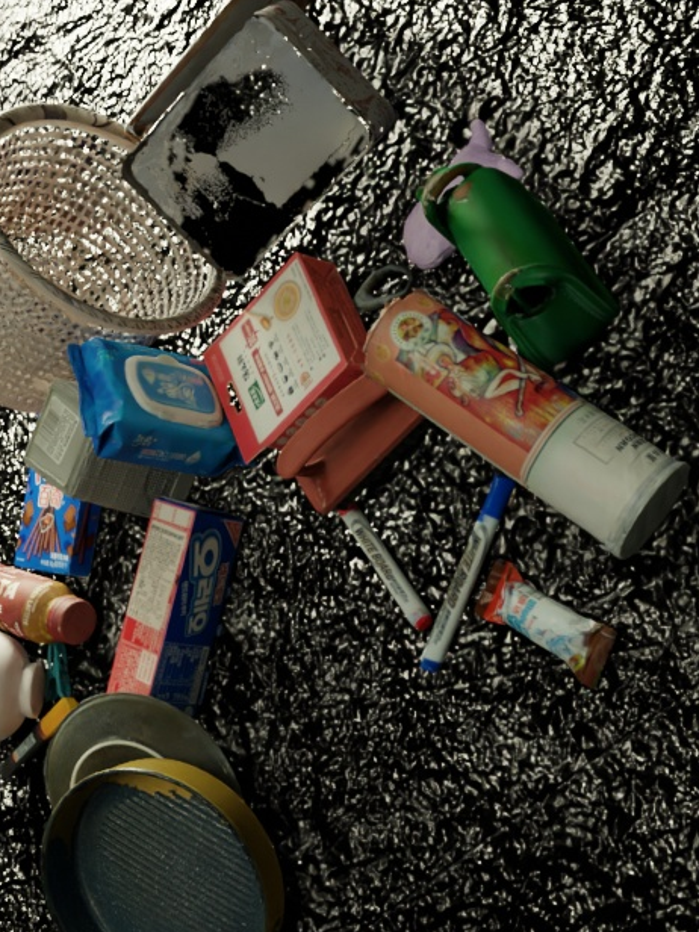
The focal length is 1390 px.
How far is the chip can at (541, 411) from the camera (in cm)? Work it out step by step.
Opposite edges: (372, 326), (663, 518)
Real size across the view ≈ 22.2 cm
Size in the image = √((663 - 372)² + (518 - 326)²) = 349 px
Distance = focal length × real size / size in the image = 1390 × 22.2 / 349 = 88.4 cm
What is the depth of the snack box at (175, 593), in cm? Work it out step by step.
Opposite edges: (201, 508), (153, 695)
Real size across the view ≈ 15.7 cm
Size in the image = √((201 - 153)² + (695 - 508)²) = 193 px
Distance = focal length × real size / size in the image = 1390 × 15.7 / 193 = 113.1 cm
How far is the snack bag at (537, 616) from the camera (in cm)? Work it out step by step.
Opposite edges: (485, 580), (608, 660)
Real size across the view ≈ 9.7 cm
Size in the image = √((608 - 485)² + (660 - 580)²) = 147 px
Distance = focal length × real size / size in the image = 1390 × 9.7 / 147 = 91.7 cm
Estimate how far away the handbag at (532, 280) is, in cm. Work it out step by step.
Opposite edges: (447, 167), (586, 350)
Real size across the view ≈ 15.1 cm
Size in the image = √((586 - 447)² + (350 - 167)²) = 230 px
Distance = focal length × real size / size in the image = 1390 × 15.1 / 230 = 91.3 cm
